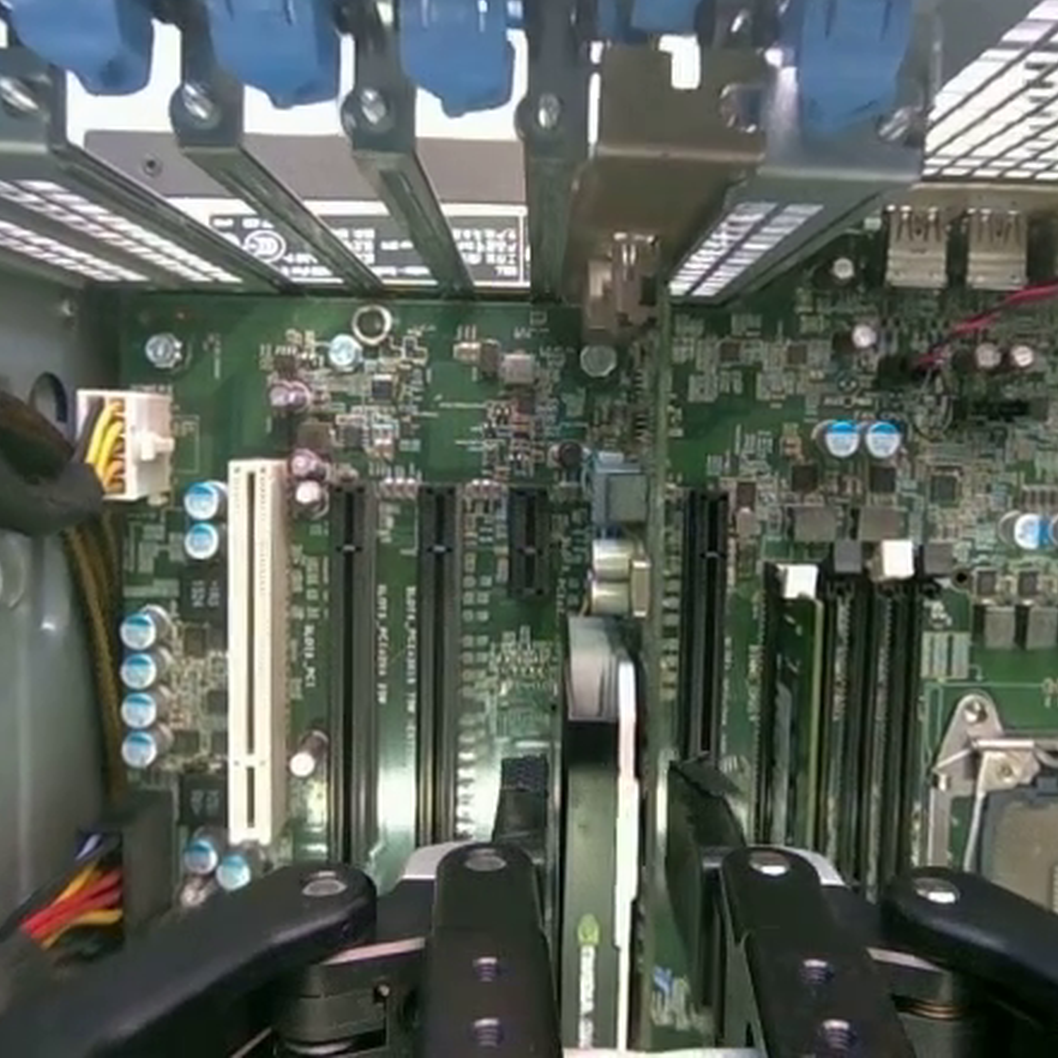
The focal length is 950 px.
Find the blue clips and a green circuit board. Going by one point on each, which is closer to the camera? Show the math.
Blue clips: at (269, 15), depth ≈ 9.6 cm
Green circuit board: at (399, 385), depth ≈ 21.9 cm
Depths: 9.6 < 21.9
Closer to the camera: blue clips
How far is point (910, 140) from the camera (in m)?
0.11
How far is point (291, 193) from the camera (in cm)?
13.4
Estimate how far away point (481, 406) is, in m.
0.22
